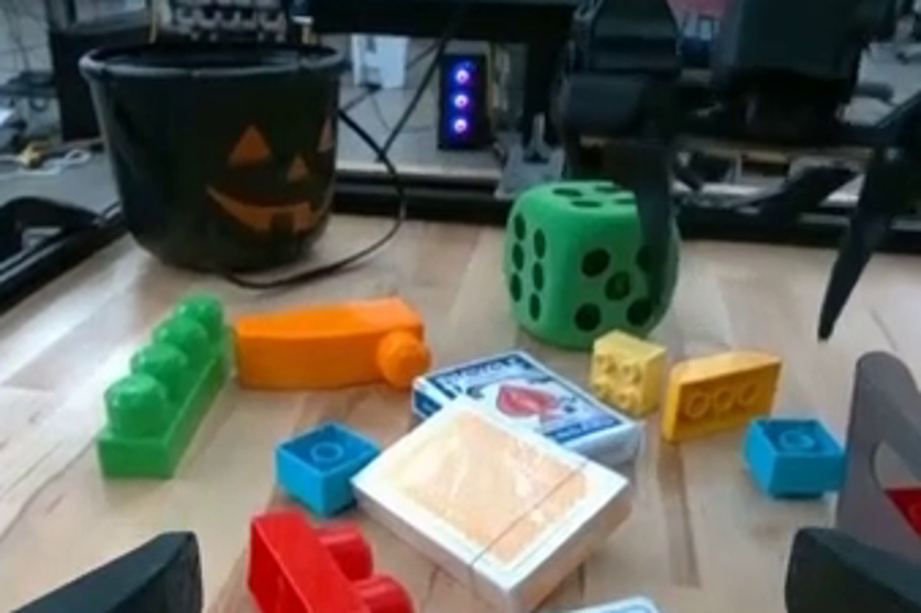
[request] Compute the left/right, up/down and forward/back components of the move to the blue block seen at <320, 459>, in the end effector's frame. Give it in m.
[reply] Move 0.054 m left, 0.090 m down and 0.245 m forward.
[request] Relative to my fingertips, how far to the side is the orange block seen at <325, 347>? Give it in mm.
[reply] From here, 62 mm left.
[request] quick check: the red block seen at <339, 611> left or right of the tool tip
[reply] Pretty sure it's left.
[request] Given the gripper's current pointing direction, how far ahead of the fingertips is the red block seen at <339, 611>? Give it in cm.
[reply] The red block seen at <339, 611>: 14.4 cm.
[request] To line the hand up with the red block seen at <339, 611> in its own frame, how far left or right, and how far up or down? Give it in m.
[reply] The alignment correction needed for the red block seen at <339, 611> in the gripper's own frame is 0.037 m left and 0.099 m down.
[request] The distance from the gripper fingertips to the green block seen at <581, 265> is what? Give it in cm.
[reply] roughly 40.4 cm
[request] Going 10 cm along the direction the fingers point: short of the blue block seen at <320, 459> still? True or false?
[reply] true
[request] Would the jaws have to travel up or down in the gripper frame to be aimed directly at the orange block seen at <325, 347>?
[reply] Move the gripper down.
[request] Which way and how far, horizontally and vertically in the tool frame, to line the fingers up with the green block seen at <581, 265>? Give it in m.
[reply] It's 0.077 m right and 0.036 m down.
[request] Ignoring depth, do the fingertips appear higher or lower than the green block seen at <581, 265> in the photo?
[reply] In the photo, the fingertips appear lower than the green block seen at <581, 265>.
